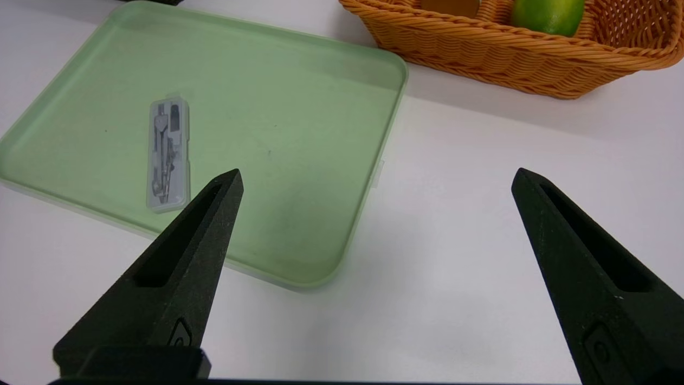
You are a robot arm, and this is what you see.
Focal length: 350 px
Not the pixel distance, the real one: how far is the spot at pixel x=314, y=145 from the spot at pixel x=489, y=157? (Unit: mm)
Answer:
173
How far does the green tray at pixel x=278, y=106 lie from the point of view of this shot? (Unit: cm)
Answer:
38.3
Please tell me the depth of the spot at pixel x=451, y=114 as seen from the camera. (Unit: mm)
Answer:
372
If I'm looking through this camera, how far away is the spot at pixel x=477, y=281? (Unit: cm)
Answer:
29.0
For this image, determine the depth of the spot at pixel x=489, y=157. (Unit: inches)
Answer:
13.6
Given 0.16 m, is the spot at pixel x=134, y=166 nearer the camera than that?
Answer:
No.
